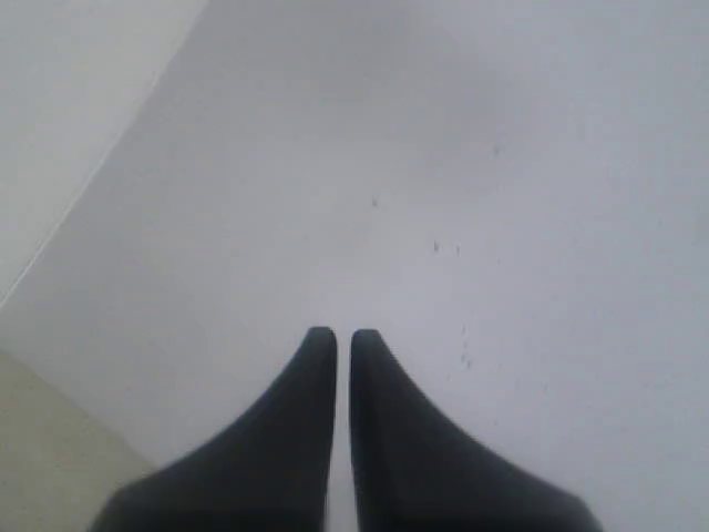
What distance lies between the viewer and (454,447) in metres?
0.07

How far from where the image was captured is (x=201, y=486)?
57 mm

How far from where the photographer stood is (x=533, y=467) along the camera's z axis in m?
0.52

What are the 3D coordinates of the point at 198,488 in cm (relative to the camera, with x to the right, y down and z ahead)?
(-1.6, 2.5, 5.6)

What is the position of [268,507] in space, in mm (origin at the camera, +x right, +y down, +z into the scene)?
(-8, 26, 54)

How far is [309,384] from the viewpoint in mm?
93

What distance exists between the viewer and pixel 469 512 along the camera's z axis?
0.172ft

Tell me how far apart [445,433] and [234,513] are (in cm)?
3.7

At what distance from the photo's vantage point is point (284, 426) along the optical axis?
77 mm

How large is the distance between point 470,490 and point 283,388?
1.64 inches

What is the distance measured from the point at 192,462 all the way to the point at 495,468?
0.121 feet

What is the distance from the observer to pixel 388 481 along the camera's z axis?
0.197 feet

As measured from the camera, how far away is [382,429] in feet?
0.26
